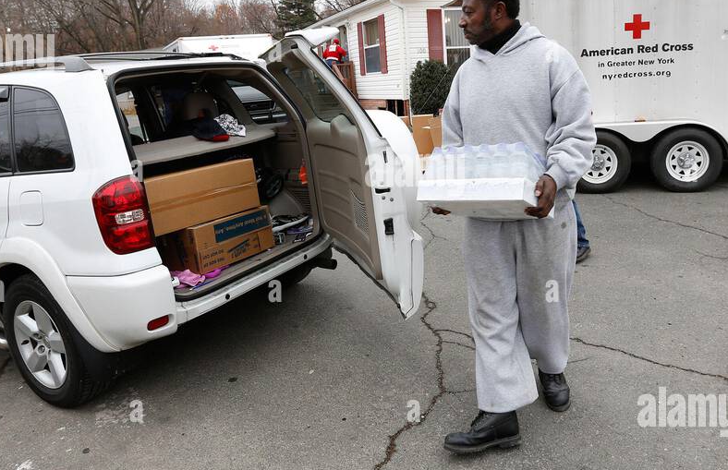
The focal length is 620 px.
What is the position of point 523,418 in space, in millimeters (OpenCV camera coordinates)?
(786, 900, 3023)

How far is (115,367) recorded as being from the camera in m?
3.39

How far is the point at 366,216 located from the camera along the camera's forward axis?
11.2ft

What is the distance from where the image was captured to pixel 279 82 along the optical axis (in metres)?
4.32

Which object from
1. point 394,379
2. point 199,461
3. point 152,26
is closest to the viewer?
point 199,461

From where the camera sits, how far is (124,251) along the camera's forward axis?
3066 millimetres

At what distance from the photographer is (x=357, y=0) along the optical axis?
107 ft

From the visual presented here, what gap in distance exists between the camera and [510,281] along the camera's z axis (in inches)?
108

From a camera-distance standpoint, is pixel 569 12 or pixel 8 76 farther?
pixel 569 12

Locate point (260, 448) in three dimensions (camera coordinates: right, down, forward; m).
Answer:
(-0.48, 1.01, 3.02)

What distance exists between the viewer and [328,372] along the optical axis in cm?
372

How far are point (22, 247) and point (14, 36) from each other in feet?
73.1

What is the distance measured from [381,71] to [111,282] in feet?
53.0

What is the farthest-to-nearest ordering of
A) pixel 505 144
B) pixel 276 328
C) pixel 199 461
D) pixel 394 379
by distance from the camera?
pixel 276 328 > pixel 394 379 > pixel 199 461 > pixel 505 144

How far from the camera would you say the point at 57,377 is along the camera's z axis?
350 cm

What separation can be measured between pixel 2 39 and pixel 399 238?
21.4 m

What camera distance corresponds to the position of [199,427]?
328 cm

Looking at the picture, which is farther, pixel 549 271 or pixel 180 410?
pixel 180 410

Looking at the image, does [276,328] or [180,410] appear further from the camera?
[276,328]

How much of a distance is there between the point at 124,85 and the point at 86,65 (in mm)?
642

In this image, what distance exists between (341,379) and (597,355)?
1.50 m

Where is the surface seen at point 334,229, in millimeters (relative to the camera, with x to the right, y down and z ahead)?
(-180, -39, 4069)

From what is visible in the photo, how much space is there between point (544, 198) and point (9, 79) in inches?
116
